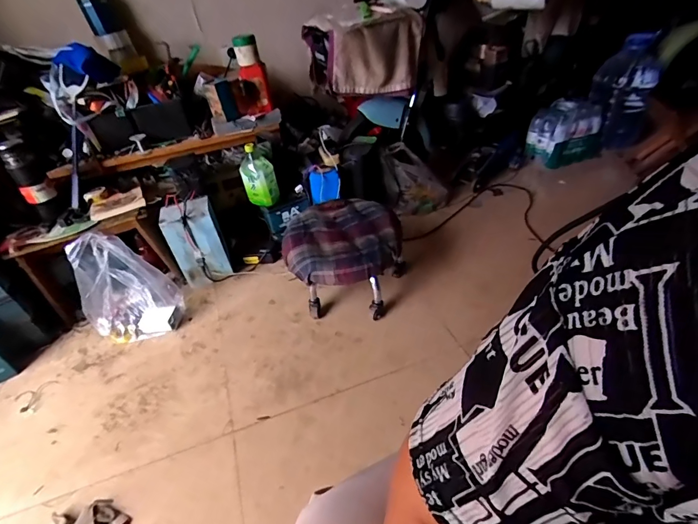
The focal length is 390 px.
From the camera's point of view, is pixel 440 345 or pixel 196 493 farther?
pixel 440 345

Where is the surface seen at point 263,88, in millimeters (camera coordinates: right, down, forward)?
(-300, -610, 1361)

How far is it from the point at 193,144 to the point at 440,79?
3.299 ft

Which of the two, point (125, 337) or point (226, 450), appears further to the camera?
point (125, 337)

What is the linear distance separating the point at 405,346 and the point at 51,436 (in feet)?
2.967

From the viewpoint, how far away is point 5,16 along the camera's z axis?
1.344 metres

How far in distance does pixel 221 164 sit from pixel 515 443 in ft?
4.692

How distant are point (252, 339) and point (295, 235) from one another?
330 millimetres

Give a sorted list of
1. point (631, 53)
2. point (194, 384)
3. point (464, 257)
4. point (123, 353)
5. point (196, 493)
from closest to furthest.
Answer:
1. point (196, 493)
2. point (194, 384)
3. point (123, 353)
4. point (464, 257)
5. point (631, 53)

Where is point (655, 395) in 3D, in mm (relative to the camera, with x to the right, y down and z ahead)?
(109, 47, 137)

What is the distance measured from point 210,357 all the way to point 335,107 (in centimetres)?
124.6

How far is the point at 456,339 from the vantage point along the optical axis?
105.6cm

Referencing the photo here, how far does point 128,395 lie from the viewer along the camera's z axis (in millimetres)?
1012

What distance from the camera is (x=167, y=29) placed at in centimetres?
151.5

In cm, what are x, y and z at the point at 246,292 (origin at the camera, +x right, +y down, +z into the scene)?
(-34.0, 9.9, 128.3)

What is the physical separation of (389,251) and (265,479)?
0.609m

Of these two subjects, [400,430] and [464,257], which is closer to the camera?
[400,430]

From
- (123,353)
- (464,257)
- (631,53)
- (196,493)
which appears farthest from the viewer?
(631,53)

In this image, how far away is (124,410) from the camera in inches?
38.53

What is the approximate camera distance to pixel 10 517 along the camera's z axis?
31.96 inches

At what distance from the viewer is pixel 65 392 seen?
1038 mm

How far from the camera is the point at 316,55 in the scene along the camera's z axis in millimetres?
1341

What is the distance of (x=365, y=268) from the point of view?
100.8 centimetres
